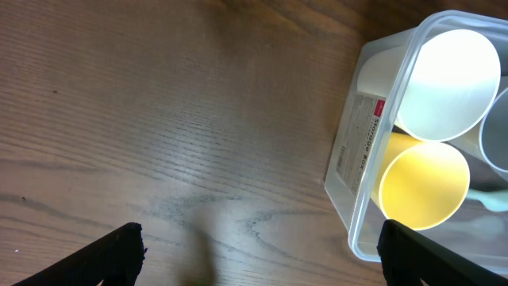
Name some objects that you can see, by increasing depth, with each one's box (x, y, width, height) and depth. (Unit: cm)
1. white cup: [357, 29, 143, 112], 18.5 cm
2. white cup: [450, 77, 58, 95], 20.0 cm
3. yellow cup: [371, 133, 99, 97], 23.3 cm
4. clear plastic storage box: [325, 10, 183, 263], 33.6 cm

